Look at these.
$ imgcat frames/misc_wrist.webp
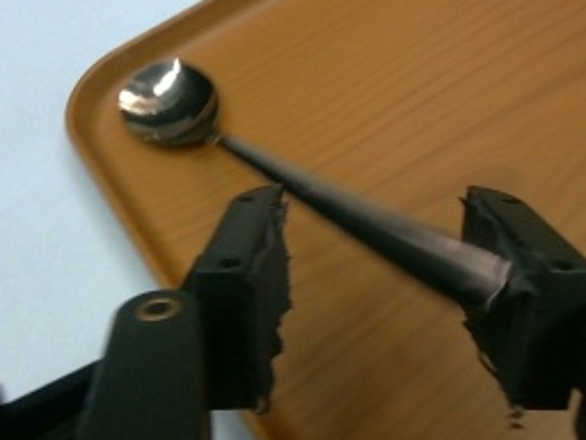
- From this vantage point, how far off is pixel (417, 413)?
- Around 137 millimetres
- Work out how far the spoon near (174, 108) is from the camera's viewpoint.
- Around 188 millimetres
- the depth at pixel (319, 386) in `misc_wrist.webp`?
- Around 146 millimetres
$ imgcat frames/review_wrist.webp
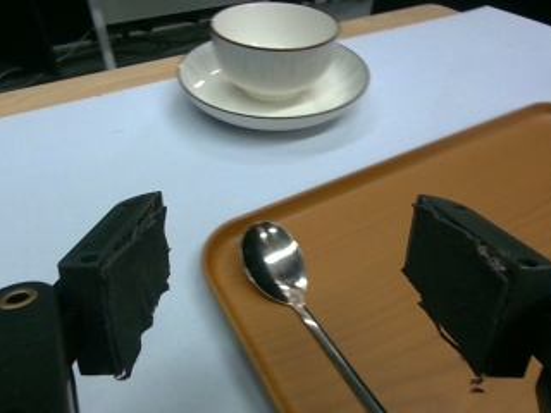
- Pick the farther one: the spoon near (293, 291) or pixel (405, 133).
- Pixel (405, 133)
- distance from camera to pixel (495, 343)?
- Around 75 millimetres
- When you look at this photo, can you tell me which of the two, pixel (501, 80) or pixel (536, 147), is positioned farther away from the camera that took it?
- Pixel (501, 80)
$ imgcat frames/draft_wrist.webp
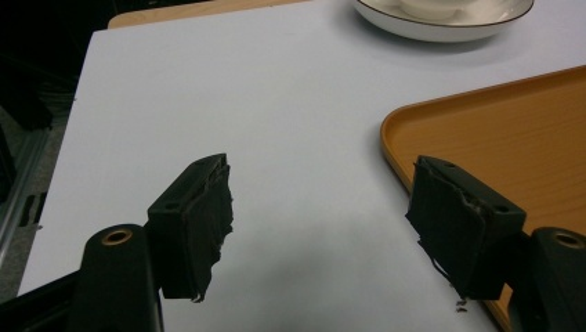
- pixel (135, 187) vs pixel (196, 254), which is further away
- Pixel (135, 187)
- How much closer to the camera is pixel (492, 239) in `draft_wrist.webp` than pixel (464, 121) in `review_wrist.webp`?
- 294 millimetres
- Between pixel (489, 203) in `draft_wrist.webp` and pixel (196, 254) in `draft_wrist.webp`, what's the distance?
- Around 72 millimetres
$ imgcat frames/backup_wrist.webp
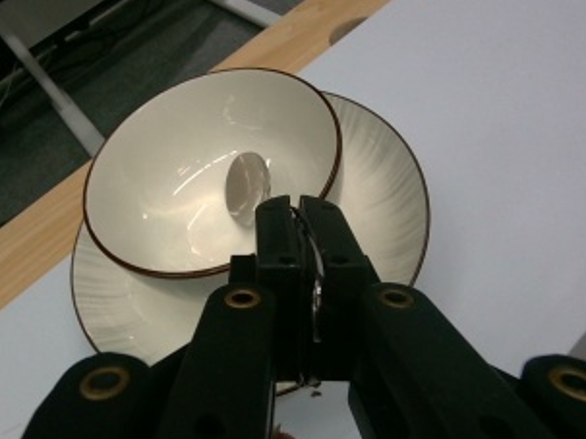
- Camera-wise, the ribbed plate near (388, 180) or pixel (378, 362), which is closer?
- Pixel (378, 362)
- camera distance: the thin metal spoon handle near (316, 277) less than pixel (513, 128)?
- Yep
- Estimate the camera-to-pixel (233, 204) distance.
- Around 208 millimetres
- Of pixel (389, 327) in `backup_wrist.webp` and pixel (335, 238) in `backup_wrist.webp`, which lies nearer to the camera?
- Pixel (389, 327) in `backup_wrist.webp`
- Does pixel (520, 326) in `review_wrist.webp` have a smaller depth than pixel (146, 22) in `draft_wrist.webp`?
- Yep
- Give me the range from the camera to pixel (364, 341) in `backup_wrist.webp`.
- Around 77 millimetres
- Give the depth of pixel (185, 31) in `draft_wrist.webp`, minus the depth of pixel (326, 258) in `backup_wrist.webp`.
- 243 millimetres
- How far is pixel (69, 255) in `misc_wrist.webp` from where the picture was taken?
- Around 184 millimetres
